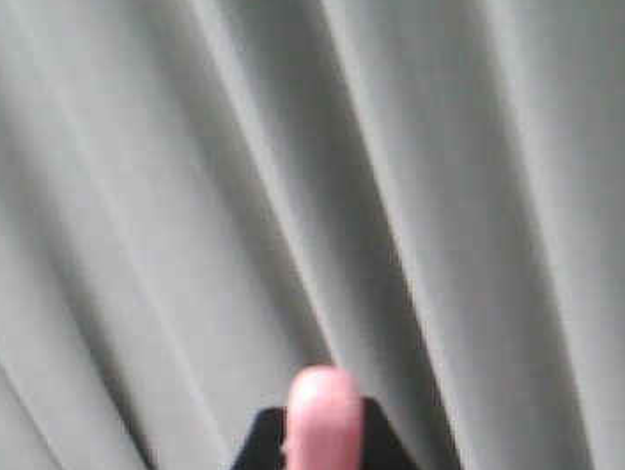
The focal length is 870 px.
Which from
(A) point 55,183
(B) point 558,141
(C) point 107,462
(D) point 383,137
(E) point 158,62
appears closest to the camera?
(B) point 558,141

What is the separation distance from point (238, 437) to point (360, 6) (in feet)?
1.10

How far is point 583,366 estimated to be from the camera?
1.656ft

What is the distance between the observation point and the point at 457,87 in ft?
1.63

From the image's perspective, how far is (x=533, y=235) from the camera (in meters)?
0.52

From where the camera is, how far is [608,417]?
51.4cm

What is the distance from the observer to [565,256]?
0.48 m

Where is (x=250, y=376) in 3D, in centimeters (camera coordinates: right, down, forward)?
(-4.4, 10.1, 62.0)

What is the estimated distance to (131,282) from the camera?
0.65 m

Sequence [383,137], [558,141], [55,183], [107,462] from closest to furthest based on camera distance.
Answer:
1. [558,141]
2. [383,137]
3. [55,183]
4. [107,462]

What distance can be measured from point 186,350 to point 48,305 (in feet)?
0.44

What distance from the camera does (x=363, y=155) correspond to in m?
0.55

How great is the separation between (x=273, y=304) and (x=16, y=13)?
10.09 inches

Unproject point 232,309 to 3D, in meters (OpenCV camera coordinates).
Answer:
(-0.055, 0.051, 0.603)

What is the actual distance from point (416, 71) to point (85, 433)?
428mm

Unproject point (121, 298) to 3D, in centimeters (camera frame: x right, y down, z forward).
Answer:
(-14.7, 4.9, 66.9)

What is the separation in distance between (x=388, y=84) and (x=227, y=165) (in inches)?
5.58

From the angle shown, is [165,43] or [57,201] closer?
[165,43]

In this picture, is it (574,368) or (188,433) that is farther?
(188,433)

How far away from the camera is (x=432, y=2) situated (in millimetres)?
482

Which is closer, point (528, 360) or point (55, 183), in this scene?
point (528, 360)

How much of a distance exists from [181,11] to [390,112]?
157 mm

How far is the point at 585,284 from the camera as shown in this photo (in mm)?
482
